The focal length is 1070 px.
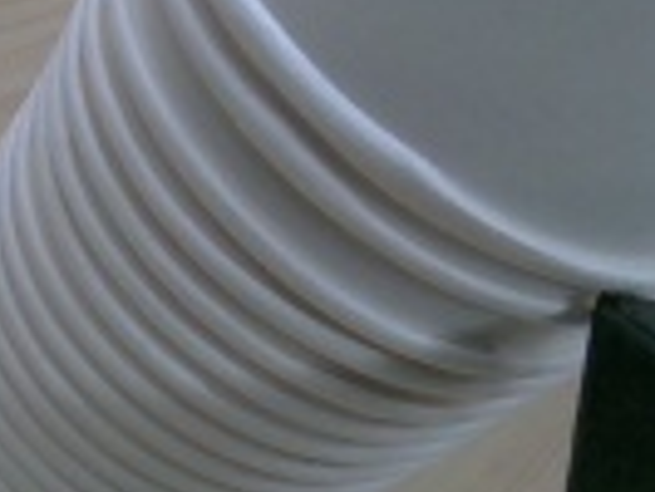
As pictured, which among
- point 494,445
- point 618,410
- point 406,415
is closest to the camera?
point 618,410

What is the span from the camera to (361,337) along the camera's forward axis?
110 mm

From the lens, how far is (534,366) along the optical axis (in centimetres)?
10.1

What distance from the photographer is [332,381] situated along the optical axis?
0.376 ft

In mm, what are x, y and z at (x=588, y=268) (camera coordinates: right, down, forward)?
(20, 2, 92)

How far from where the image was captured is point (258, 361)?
114 mm

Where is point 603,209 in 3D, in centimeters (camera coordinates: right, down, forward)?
(2.3, -0.3, 10.3)

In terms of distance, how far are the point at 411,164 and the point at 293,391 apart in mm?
30

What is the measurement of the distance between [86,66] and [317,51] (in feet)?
0.087

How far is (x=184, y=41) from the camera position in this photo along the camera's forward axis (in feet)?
0.336

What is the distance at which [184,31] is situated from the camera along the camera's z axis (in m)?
0.102

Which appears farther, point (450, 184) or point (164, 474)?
point (164, 474)

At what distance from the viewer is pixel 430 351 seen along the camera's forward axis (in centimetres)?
11.1

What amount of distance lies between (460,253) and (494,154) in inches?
0.41

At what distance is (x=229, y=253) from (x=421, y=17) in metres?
0.030

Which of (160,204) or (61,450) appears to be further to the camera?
(61,450)

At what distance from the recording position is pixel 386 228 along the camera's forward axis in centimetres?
10.2

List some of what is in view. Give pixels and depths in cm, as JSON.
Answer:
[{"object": "top cup", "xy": [598, 12], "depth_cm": 9.2}]
